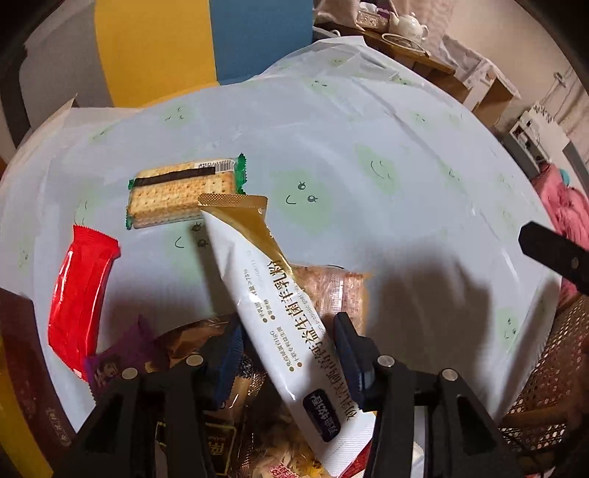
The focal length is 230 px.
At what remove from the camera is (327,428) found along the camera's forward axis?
0.078m

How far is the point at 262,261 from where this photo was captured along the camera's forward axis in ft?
0.343

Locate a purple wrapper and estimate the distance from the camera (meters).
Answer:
(122, 356), 0.106 meters

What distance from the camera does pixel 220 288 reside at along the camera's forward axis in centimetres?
14.7

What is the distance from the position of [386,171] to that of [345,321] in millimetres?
175

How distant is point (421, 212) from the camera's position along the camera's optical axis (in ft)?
0.626

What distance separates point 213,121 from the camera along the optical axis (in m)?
0.209

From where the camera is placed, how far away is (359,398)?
66 mm

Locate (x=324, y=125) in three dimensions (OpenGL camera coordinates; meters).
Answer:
(0.041, 0.149, -0.224)

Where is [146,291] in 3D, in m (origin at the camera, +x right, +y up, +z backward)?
(-0.102, -0.024, -0.138)

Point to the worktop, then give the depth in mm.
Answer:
(387, 205), 189 mm

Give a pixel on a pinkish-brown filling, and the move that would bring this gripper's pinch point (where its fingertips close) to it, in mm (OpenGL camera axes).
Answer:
[339,294], offset (29, 13, 4)

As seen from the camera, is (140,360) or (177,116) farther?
(177,116)

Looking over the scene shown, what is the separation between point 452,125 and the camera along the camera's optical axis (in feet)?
0.943

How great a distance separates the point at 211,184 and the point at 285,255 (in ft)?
0.257

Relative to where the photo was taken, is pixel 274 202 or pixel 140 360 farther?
pixel 274 202

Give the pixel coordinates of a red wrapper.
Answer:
(81, 294)

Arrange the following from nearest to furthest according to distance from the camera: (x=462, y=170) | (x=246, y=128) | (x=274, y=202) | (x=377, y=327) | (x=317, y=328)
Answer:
1. (x=317, y=328)
2. (x=377, y=327)
3. (x=274, y=202)
4. (x=246, y=128)
5. (x=462, y=170)

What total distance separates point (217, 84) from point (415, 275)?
31.73 inches

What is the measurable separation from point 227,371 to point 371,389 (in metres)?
0.054

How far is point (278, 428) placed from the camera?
0.092 metres

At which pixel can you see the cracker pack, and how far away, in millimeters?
[183,193], 152 millimeters
